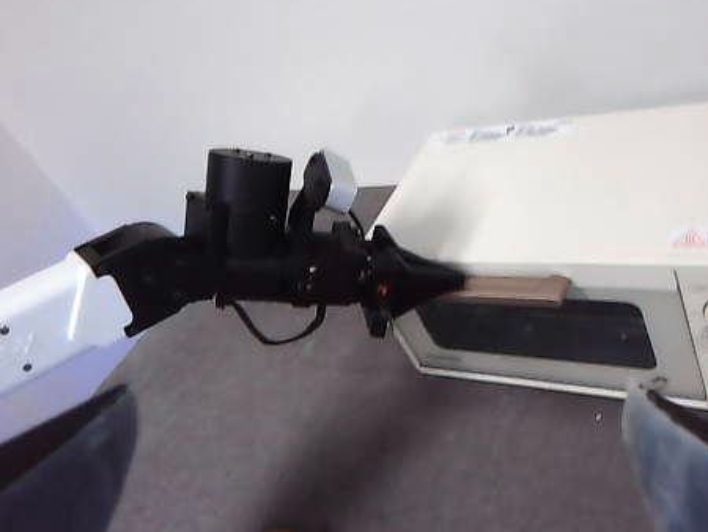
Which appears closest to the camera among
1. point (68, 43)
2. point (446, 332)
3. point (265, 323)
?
point (446, 332)

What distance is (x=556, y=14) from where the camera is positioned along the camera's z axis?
0.806 m

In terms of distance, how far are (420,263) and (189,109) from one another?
78.4 cm

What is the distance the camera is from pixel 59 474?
0.085 metres

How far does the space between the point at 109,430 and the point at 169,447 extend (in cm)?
85.1

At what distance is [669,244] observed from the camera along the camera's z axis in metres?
0.512

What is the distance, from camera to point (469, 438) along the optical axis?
2.335 ft

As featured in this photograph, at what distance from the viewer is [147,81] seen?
1.245 metres

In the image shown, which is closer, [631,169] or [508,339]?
[631,169]

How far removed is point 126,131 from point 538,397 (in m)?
0.994

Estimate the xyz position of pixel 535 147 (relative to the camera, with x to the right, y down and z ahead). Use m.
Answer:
(0.176, -0.115, 0.677)

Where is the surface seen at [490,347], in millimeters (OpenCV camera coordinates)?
(134, 80, 691)

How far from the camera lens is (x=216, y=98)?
3.922 ft

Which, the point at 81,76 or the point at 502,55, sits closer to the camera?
the point at 502,55

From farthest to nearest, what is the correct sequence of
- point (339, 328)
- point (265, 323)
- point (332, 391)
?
point (265, 323)
point (339, 328)
point (332, 391)

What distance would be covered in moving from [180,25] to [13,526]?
1133 millimetres

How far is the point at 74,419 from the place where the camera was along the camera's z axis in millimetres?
93

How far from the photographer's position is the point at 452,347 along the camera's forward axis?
28.37 inches

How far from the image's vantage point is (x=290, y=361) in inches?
36.24

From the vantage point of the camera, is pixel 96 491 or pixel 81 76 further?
pixel 81 76

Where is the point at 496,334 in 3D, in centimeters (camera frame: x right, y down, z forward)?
(13.6, 6.6, 67.2)

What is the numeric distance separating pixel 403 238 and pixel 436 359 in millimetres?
156

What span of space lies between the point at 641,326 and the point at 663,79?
1.229 ft
